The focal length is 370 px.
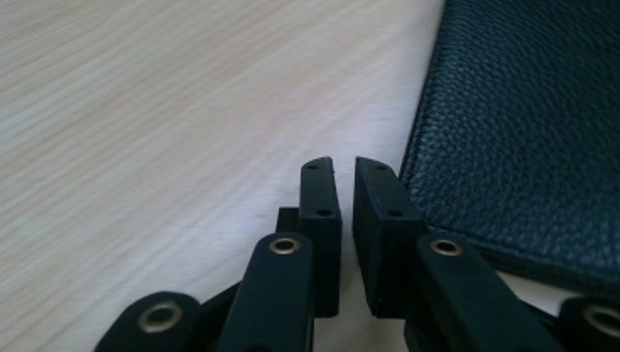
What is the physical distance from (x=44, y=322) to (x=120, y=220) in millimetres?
35

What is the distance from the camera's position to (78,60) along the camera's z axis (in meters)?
0.159

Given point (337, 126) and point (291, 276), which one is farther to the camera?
point (337, 126)

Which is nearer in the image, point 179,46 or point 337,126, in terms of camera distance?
point 337,126

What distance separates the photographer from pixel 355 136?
12.8 cm

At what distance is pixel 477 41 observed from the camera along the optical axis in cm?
12.6

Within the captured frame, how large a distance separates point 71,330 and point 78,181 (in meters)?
0.051

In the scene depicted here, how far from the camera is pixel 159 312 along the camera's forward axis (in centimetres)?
6.0

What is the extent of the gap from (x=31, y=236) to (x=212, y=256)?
64 mm

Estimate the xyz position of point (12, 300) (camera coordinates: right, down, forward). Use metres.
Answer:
(-0.091, 0.038, 0.112)

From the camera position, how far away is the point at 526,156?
0.320 feet

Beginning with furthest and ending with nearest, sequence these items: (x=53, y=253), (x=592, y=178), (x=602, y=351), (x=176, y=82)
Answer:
(x=176, y=82) > (x=53, y=253) > (x=592, y=178) > (x=602, y=351)

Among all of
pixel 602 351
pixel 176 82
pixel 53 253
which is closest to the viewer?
pixel 602 351

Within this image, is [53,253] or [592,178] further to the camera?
[53,253]

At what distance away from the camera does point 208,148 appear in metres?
0.131

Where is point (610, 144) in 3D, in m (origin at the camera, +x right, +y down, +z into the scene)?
(0.079, -0.008, 0.096)

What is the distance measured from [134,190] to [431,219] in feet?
0.319

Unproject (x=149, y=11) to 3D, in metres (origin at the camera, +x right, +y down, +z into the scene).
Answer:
(-0.076, -0.078, 0.170)

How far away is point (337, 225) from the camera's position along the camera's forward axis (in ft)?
0.242

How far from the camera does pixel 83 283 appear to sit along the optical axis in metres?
0.112

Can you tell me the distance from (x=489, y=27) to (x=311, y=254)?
0.364ft

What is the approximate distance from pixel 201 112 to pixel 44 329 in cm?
8.4

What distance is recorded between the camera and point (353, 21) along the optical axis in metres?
0.155
